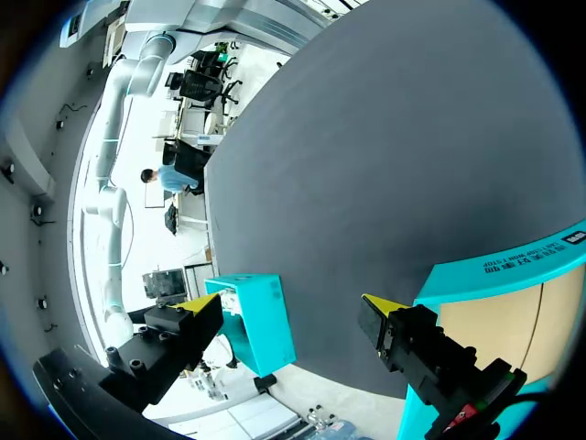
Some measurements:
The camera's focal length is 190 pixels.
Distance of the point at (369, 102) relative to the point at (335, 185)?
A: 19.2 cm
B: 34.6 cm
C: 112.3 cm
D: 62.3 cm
A
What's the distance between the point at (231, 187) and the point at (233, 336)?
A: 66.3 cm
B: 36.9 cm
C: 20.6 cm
A
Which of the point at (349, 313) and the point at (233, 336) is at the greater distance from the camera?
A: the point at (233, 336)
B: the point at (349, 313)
A
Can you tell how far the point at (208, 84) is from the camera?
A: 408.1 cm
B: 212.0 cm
B
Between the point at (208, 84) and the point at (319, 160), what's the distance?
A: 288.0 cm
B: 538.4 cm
A
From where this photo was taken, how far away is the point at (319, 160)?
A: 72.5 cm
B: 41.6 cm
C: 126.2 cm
B
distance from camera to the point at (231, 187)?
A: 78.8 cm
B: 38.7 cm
A
